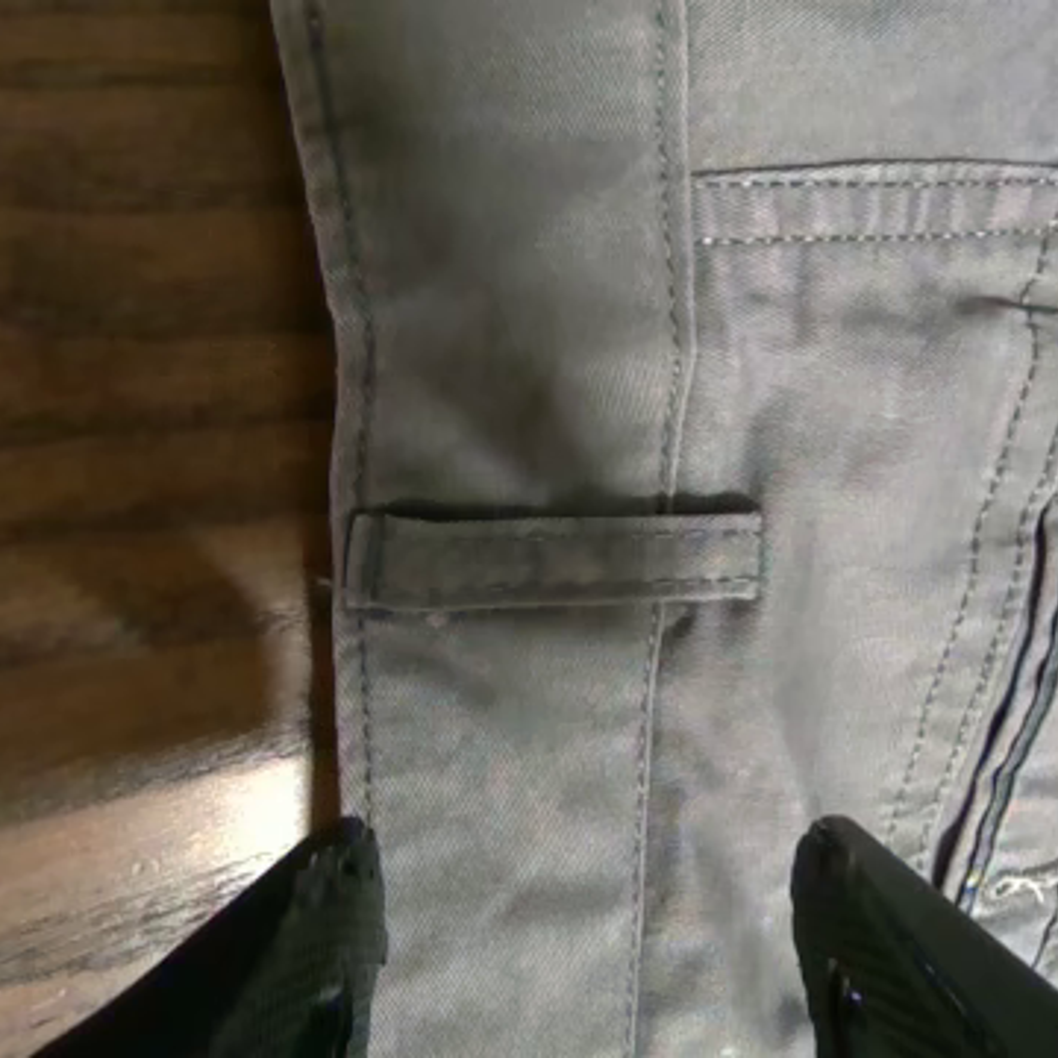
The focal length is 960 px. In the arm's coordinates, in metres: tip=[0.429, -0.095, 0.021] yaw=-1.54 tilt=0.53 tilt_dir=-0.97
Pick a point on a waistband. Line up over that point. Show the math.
Waistband: at (530, 739)
Spot straight below the gripper: (492, 769)
Error right in the image: about 0.005 m
Error up in the image: about 0.004 m
Image right, in the arm's axes = (cos(yaw), sin(yaw)) = (cos(-1.54), sin(-1.54)) = (0.031, -1.000)
Image up, in the arm's axes = (-sin(yaw), cos(yaw)) = (1.000, 0.031)
Move = error right * image right + error up * image up = 0.005 * (0.031, -1.000) + 0.004 * (1.000, 0.031) = (0.004, -0.005) m
New position = tip + move = (0.429, -0.095) + (0.004, -0.005) = (0.433, -0.100) m
Distance to move = sqrt(0.004^2 + (-0.005)^2) = 0.006 m
Already lined up (within 0.02 m)? 0.006 < 0.02, so yes
